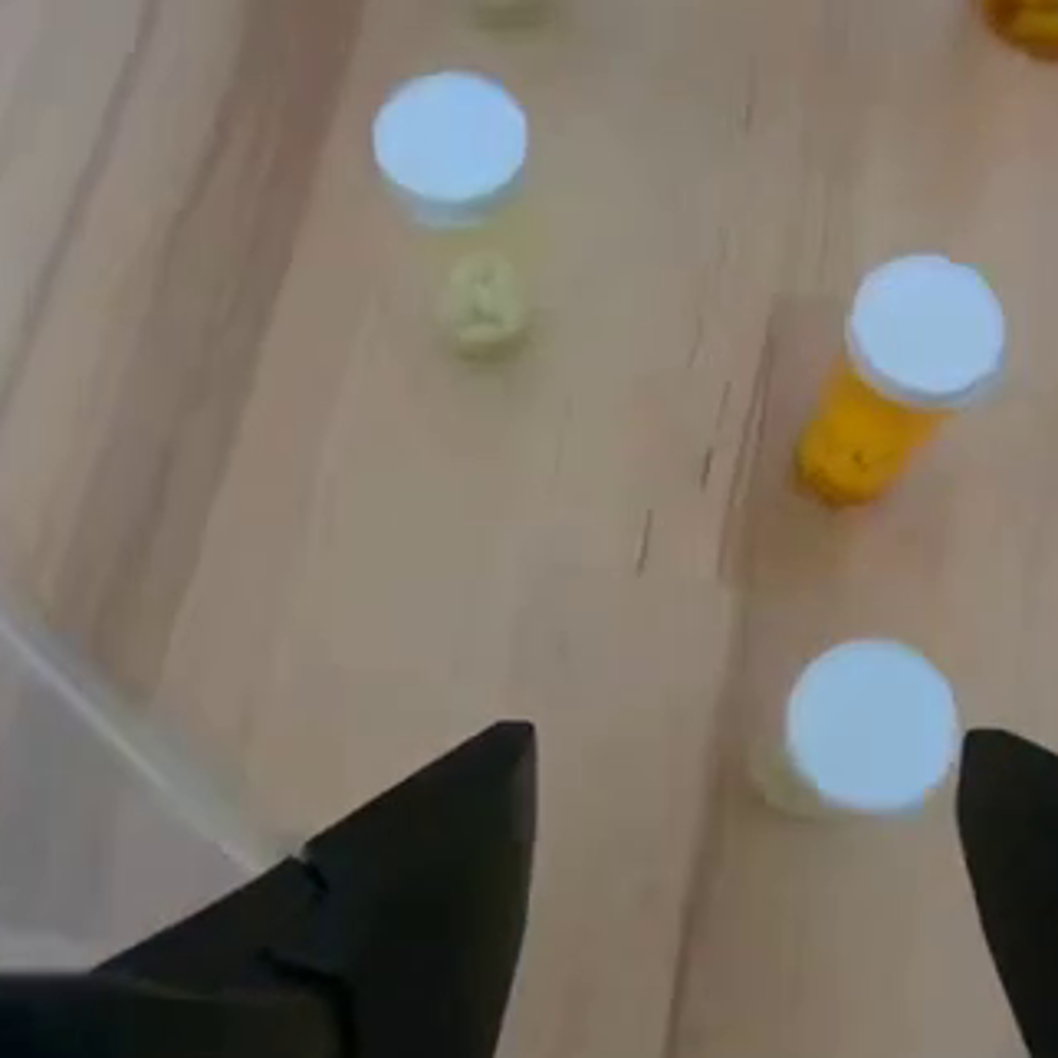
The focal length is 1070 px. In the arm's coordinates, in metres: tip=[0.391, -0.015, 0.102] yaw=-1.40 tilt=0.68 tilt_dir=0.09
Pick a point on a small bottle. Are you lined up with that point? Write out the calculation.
Small bottle: at (869, 724)
Where the gripper would land if lowered vertically: (687, 871)
Offset right in the image ≈ 0.021 m
Offset up in the image ≈ 0.016 m
Image right, in the arm's axes = (cos(yaw), sin(yaw)) = (cos(-1.40), sin(-1.40)) = (0.170, -0.985)
Image up, in the arm's axes = (-sin(yaw), cos(yaw)) = (0.985, 0.170)
Move = offset right × image right + offset up × image up = 0.021 × (0.170, -0.985) + 0.016 × (0.985, 0.170) = (0.019, -0.018) m
Goal = tip + move = (0.391, -0.015) + (0.019, -0.018) = (0.410, -0.033) m
Distance to move = √(0.019² + (-0.018)²) = 0.026 m
Lined up (within 0.02 m)? 0.026 ≥ 0.02, so no
